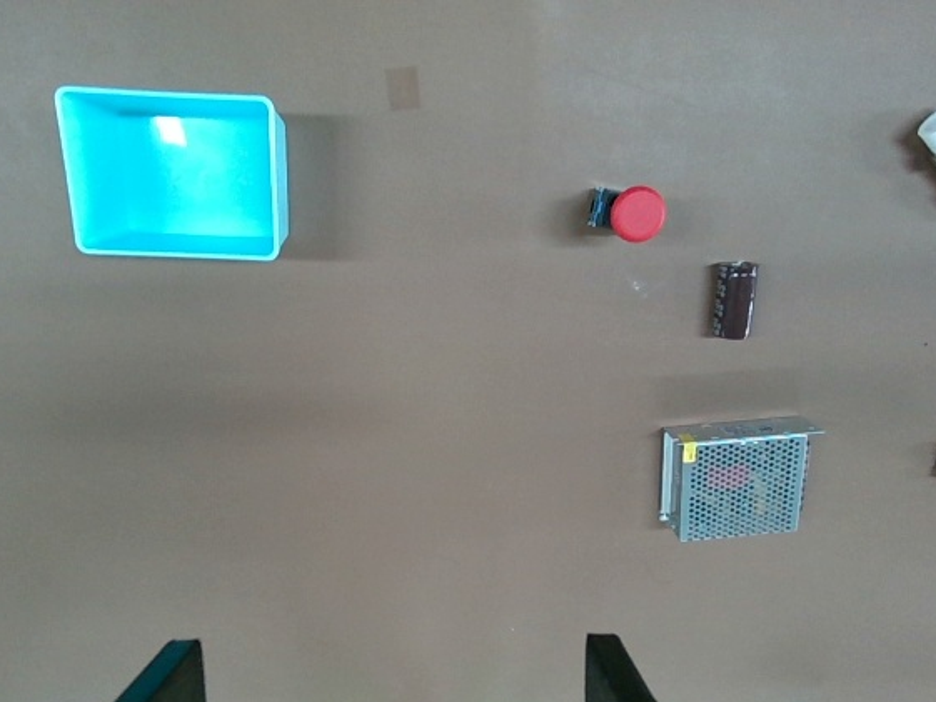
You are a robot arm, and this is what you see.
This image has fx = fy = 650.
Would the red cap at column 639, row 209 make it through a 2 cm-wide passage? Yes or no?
No
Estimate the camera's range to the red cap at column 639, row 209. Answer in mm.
I'd estimate 454 mm.
